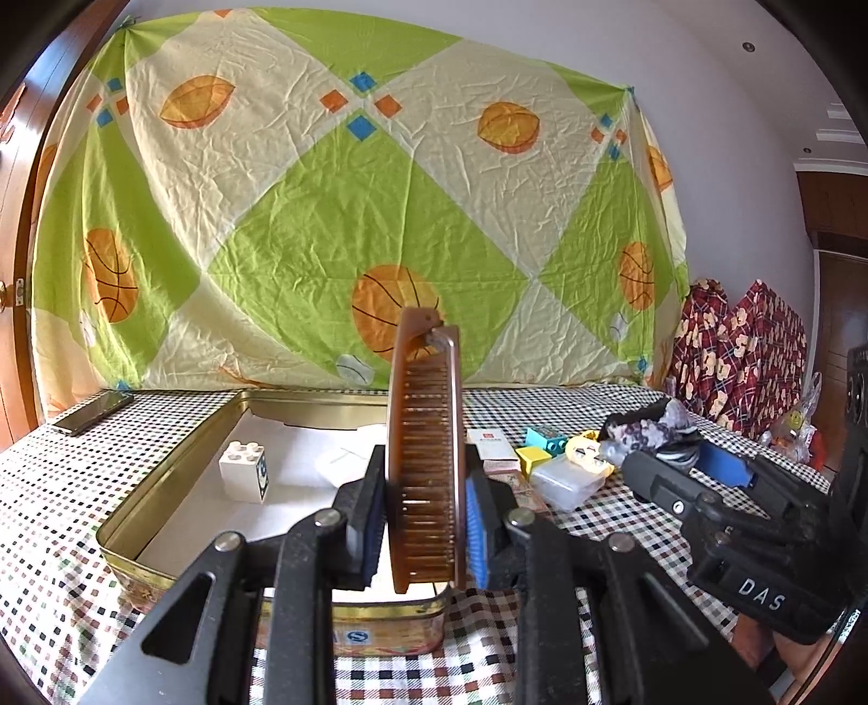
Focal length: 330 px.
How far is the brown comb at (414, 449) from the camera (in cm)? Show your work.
Actual span ~ 2.4 cm
Opposite edges: (386, 450), (463, 448)
Span in the image = sqrt((463 - 386)**2 + (450 - 448)**2) = 77 px
Depth = focal length * actual span / span in the image = 330 * 2.4 / 77 = 10.3 cm
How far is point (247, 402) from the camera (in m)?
0.361
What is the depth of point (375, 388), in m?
0.557
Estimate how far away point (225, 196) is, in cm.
38.3
